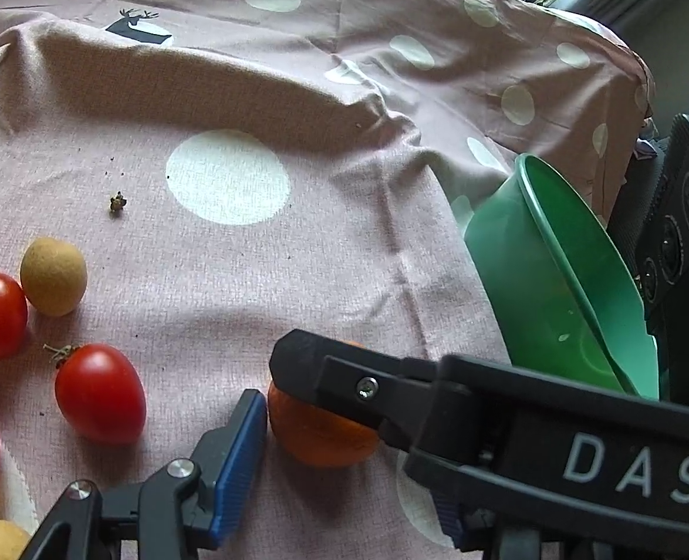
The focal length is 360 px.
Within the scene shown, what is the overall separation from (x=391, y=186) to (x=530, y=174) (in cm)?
11.8

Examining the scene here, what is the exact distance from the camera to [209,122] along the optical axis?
18.2 centimetres

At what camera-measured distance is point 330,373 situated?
83 mm

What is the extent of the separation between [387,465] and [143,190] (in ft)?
0.523

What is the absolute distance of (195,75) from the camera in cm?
16.7

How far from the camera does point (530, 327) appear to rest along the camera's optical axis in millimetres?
162

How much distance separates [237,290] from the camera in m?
0.142

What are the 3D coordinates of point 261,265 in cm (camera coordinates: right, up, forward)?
(-3.6, 0.7, 15.5)

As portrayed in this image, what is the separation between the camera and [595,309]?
276 millimetres

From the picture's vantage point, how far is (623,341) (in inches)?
9.57

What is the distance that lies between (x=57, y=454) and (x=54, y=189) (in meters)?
0.109

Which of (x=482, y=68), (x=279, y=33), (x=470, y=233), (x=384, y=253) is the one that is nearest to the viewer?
(x=384, y=253)

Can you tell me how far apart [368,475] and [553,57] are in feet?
2.252

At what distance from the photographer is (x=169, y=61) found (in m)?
0.156

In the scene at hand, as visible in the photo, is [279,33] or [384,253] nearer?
[384,253]

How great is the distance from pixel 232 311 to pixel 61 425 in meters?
0.078

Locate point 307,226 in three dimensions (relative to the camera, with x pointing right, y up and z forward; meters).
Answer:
(-0.019, 0.028, 0.183)

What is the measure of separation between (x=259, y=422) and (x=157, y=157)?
13.6 cm

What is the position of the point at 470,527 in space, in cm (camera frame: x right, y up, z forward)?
(2.8, -5.4, 6.2)

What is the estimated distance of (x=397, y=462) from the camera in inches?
5.20

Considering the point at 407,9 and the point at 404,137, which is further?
the point at 407,9

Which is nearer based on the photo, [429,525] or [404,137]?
[429,525]

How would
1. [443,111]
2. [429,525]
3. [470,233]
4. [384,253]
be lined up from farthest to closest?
[443,111], [470,233], [384,253], [429,525]
